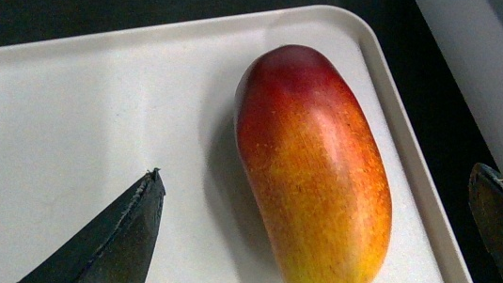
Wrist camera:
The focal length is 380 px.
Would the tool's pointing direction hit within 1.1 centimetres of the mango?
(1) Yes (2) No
2
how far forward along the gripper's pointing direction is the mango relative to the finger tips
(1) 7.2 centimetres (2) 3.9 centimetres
2
